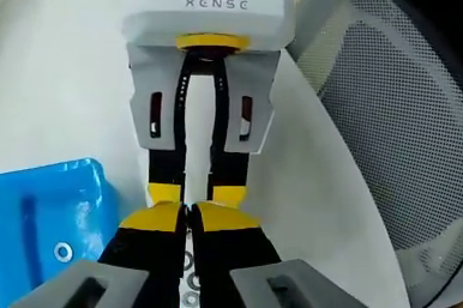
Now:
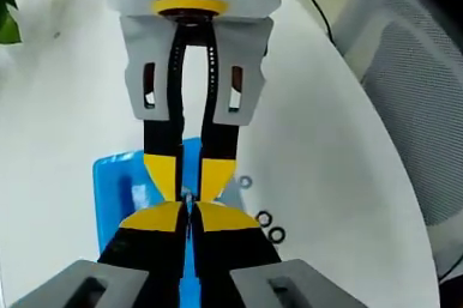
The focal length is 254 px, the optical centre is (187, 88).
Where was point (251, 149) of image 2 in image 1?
hidden
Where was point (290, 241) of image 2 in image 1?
hidden
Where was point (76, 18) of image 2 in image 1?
[10, 19]
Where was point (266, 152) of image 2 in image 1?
[192, 178]
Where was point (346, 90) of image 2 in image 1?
[299, 100]
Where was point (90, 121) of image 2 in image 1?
[3, 132]
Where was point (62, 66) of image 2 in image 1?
out of view
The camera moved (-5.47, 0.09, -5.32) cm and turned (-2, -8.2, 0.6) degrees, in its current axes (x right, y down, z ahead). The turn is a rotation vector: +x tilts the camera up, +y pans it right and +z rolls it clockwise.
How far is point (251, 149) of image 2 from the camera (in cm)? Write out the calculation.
In image 1: hidden, so can't triangulate
Depth by eye ≈ 28.4 cm
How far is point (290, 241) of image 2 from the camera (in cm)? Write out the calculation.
In image 1: hidden, so can't triangulate
Depth by eye ≈ 21.4 cm
